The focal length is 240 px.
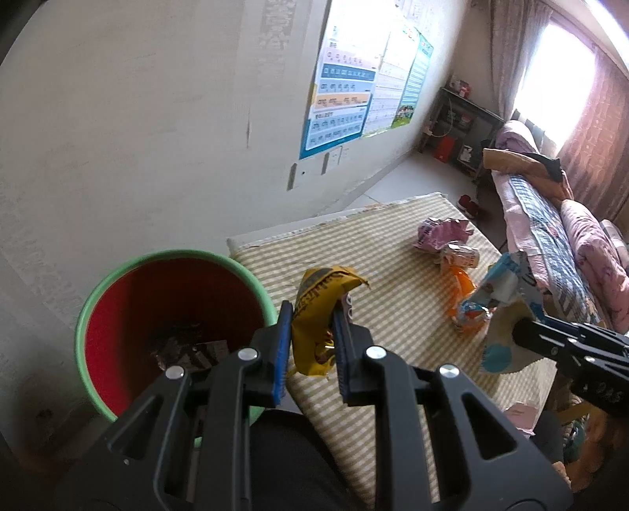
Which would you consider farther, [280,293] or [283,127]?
[283,127]

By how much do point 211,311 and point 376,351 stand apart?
314 millimetres

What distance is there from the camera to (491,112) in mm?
1714

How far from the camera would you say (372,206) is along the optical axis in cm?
47.1

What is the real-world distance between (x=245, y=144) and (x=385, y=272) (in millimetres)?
370

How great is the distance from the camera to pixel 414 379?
69mm

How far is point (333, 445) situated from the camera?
180 millimetres

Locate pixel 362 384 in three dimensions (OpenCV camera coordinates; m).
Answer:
(0.016, 0.044, 0.068)

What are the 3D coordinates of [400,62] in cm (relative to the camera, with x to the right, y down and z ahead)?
(37.2, -80.3, 77.3)

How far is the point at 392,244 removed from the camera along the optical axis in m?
0.394

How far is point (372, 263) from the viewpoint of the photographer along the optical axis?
1.172 feet

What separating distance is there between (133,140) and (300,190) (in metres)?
0.556

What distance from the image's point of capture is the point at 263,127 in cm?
46.9

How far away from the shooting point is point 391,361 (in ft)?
0.240

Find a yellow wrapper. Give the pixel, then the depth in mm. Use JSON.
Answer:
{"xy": [319, 311], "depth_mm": 112}

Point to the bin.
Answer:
(85, 315)

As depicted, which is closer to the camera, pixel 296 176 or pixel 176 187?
pixel 176 187

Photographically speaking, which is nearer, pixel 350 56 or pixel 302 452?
pixel 302 452

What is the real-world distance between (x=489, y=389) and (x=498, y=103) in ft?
8.770
